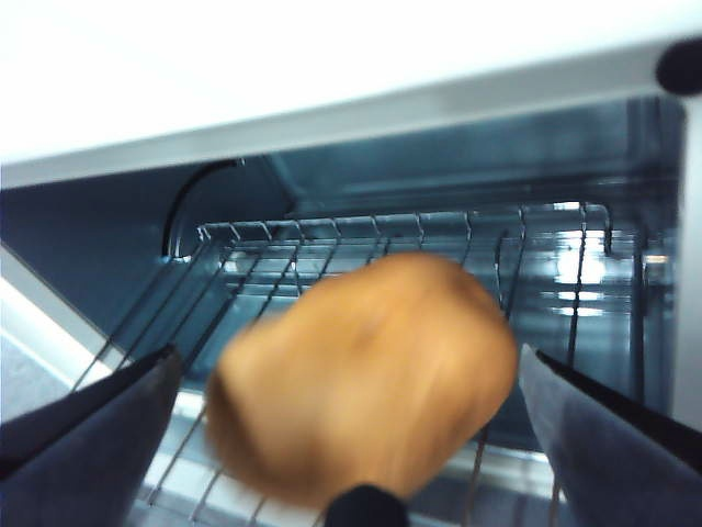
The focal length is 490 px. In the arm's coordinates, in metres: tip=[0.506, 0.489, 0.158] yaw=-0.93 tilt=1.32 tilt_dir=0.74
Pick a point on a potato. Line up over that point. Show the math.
Potato: at (363, 372)
Spot straight below the gripper: (359, 357)
Offset right in the picture ≈ 0.005 m
Offset up in the picture ≈ -0.018 m
Picture right, in the arm's axes = (cos(yaw), sin(yaw)) = (cos(-0.93), sin(-0.93)) = (0.598, -0.802)
Picture up, in the arm's axes = (-sin(yaw), cos(yaw)) = (0.802, 0.598)
Move = offset right × picture right + offset up × picture up = 0.005 × (0.598, -0.802) + (-0.018) × (0.802, 0.598) = (-0.011, -0.015) m
Target = tip + move = (0.506, 0.489) + (-0.011, -0.015) = (0.495, 0.474) m
Length of the move = √((-0.011)² + (-0.015)²) = 0.019 m
Lined up before moving (within 0.02 m)? 0.019 < 0.02, so yes
